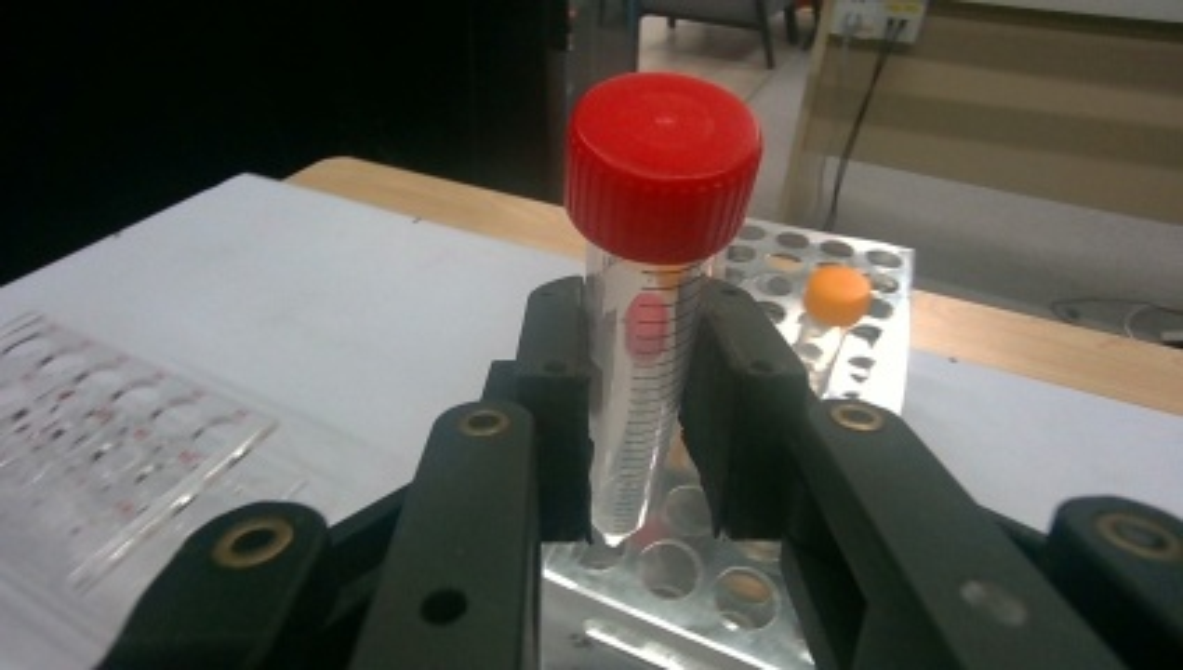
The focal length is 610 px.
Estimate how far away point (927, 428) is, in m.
0.324
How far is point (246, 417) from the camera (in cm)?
23.4
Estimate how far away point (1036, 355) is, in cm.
39.8
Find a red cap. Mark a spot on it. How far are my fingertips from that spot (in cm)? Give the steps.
Where the fingertips would meet: at (638, 381), depth ≈ 11.2 cm
Red cap: at (662, 135), depth ≈ 5.8 cm
Ahead = object depth − fingertip depth = 5.8 − 11.2 = -5.4 cm
Right of the fingertips ≈ -0.2 cm
Down from the fingertips ≈ -2.8 cm
Total distance = √(ahead² + right² + down²) = √((-5.4)² + (-0.2)² + (-2.8)²) = 6.1 cm
